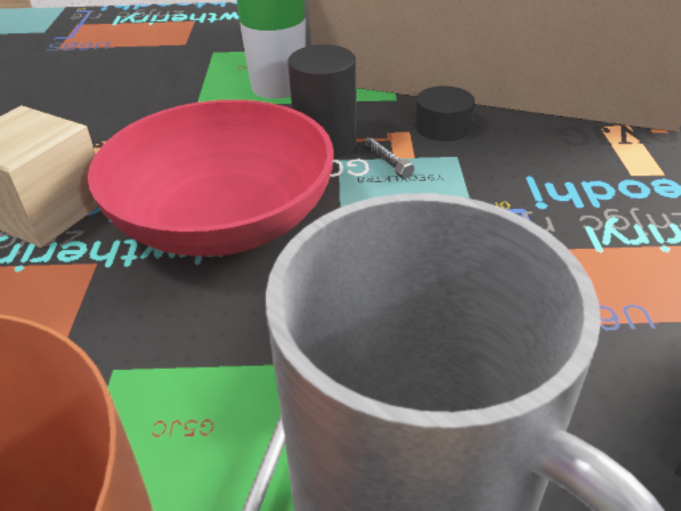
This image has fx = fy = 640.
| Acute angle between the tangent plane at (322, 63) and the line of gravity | 90° |
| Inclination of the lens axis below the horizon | 41° |
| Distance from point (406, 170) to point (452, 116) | 2.0 in |
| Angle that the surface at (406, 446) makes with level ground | 90° |
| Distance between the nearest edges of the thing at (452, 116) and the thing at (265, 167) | 3.1 in |
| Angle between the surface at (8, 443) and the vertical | 4° |
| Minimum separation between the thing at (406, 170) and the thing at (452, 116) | 1.3 in |
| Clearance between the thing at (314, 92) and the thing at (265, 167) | 0.4 in |
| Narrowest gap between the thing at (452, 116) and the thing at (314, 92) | 1.5 in |
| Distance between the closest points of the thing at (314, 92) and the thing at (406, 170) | 0.2 in |
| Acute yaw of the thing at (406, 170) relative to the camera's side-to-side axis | 57° |
